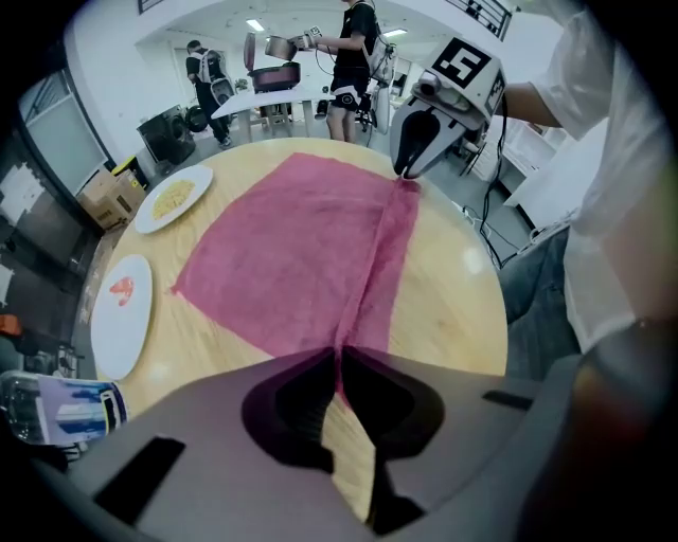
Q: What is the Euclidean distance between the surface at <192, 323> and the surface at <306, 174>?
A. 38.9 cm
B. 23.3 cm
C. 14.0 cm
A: B
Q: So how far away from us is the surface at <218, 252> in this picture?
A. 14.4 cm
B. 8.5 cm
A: A
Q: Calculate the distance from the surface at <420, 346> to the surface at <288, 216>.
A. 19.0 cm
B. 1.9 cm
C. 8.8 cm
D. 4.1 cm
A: A
